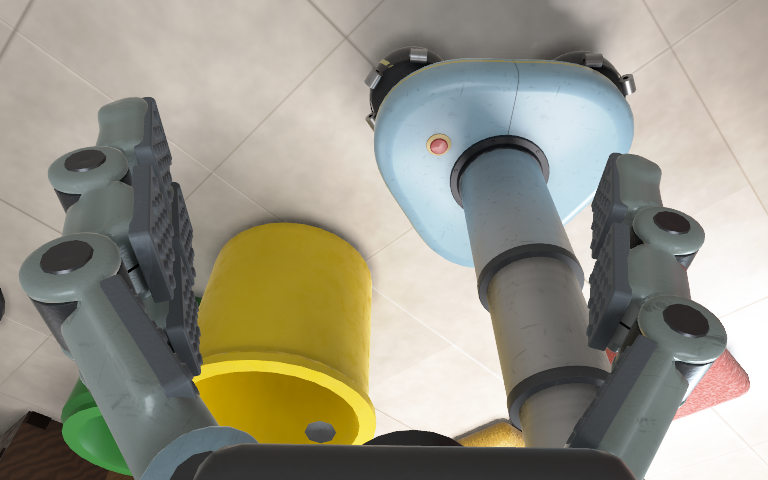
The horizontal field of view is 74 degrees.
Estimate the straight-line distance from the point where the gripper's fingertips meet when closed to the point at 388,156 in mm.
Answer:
868

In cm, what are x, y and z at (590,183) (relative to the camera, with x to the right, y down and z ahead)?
(41.9, -11.5, 104.0)

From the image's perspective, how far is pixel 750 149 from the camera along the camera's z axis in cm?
128.5

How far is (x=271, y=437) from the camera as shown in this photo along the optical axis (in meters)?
1.418

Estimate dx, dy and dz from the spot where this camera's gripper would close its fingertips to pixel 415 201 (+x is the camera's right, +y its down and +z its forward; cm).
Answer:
(6.4, -6.2, 92.6)

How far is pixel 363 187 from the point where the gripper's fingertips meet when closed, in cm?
122.8

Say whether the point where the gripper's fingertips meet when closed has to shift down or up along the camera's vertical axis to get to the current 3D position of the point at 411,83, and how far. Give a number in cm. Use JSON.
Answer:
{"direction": "up", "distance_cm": 26.5}

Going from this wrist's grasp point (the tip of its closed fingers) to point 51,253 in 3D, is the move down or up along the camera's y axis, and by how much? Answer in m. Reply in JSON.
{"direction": "down", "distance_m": 0.021}

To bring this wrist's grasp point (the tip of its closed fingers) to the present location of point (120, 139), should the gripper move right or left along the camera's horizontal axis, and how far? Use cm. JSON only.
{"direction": "left", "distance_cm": 5.9}

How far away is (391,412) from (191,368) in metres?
2.114

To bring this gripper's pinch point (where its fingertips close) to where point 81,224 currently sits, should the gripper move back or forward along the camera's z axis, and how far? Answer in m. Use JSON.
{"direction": "back", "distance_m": 0.051}

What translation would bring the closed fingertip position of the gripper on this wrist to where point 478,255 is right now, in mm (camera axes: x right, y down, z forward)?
(152, 44, 687)

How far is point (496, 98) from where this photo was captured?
36.14 inches

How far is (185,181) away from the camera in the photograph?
1.354 meters

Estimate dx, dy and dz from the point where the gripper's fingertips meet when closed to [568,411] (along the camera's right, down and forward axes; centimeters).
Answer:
(20.9, 21.4, 43.9)

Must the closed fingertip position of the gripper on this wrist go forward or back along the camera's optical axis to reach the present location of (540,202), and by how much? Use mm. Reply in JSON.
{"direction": "forward", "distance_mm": 703}

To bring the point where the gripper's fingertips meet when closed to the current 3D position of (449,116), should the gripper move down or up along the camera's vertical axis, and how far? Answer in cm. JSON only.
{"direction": "up", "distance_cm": 20.9}

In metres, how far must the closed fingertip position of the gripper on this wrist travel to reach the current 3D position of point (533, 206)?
0.730

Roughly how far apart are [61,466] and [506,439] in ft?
5.982

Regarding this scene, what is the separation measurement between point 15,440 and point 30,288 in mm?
2523
